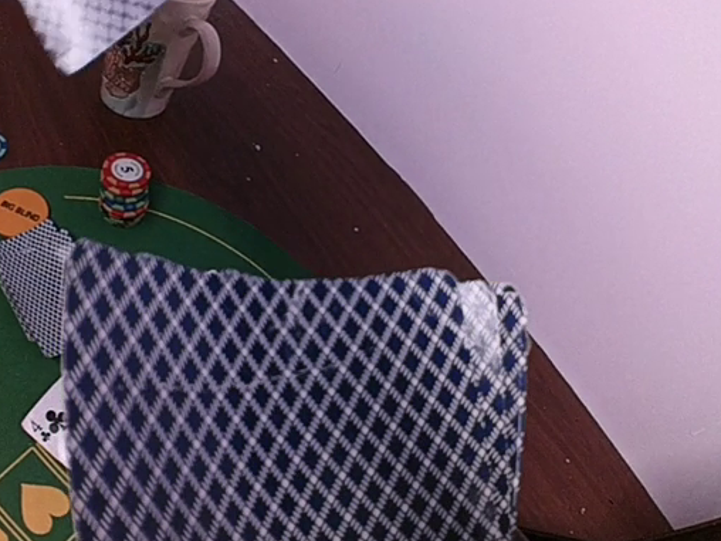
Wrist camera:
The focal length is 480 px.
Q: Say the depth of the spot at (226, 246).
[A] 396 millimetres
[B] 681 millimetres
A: A
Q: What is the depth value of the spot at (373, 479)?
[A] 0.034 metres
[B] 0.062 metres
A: B
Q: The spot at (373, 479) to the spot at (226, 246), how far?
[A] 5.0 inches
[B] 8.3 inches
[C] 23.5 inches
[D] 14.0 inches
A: D
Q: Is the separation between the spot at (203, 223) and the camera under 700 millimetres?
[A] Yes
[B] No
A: A
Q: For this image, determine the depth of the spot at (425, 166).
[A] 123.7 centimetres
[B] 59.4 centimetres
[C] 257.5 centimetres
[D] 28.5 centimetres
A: B
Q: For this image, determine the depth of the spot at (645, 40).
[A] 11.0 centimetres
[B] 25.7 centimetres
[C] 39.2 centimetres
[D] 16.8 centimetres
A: C
